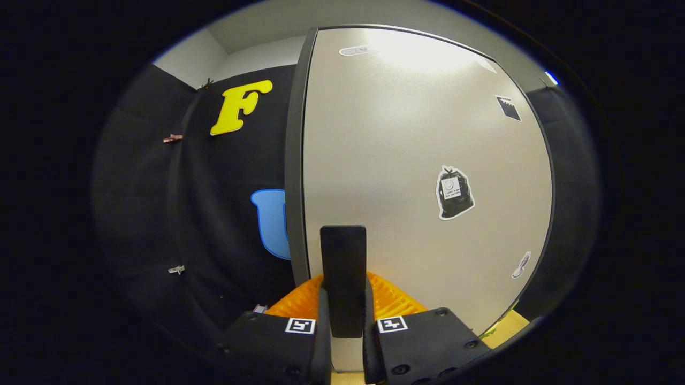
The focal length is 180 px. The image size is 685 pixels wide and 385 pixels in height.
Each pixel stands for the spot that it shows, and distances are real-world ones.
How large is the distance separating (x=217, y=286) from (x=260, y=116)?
861mm

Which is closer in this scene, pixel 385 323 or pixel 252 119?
pixel 385 323

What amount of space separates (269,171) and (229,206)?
219 mm

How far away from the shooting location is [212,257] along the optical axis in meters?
0.522

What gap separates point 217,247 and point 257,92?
2.597ft

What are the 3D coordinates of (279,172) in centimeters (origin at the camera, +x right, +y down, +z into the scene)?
(-24.4, -10.9, 58.7)

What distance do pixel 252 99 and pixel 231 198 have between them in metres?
0.506

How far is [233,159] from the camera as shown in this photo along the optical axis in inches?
22.18

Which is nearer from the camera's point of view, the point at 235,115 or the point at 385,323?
the point at 385,323

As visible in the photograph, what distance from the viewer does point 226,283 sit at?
1.736 ft

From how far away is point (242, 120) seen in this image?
0.571 m

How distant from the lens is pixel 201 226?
51.6cm

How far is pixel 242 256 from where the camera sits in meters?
0.549

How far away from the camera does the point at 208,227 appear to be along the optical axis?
1.721ft

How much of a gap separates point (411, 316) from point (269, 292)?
701 millimetres

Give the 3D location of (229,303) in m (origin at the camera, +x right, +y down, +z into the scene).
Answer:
(-0.539, 0.550, 0.522)

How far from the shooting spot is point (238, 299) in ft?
1.760

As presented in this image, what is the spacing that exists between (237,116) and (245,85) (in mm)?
230

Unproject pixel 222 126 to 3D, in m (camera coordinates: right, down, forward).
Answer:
(-0.544, -0.363, 0.559)

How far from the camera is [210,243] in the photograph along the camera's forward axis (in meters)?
0.523
